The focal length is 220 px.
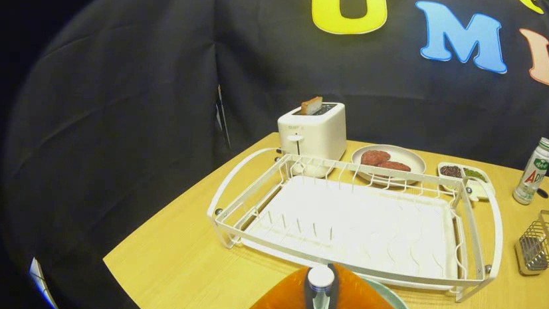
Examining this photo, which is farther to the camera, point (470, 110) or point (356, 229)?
point (470, 110)

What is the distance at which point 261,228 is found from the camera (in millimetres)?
364

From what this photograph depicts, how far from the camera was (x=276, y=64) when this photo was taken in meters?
0.822

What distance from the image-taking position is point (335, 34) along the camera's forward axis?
685mm

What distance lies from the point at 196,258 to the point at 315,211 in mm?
234

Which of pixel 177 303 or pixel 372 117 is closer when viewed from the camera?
pixel 177 303

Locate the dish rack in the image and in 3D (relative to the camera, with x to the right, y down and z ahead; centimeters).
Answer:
[357, 227], at (13.5, 13.7, 32.0)

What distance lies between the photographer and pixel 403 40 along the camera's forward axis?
0.578 metres

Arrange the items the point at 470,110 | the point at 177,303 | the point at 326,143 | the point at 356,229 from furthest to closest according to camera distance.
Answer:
the point at 470,110
the point at 326,143
the point at 356,229
the point at 177,303

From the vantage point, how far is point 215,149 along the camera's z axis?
1036mm

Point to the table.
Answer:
(171, 267)

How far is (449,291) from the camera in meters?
0.151

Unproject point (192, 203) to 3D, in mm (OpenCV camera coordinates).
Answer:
(-203, 126, 489)

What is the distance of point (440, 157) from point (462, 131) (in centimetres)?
19.7

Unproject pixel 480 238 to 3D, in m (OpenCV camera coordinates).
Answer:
(0.339, 0.153, 0.213)

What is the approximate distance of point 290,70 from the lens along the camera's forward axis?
808 millimetres

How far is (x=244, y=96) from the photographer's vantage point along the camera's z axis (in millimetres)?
948

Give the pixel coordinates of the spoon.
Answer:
(321,294)

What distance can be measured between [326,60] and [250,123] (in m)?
0.450

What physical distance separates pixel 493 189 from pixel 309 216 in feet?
1.473
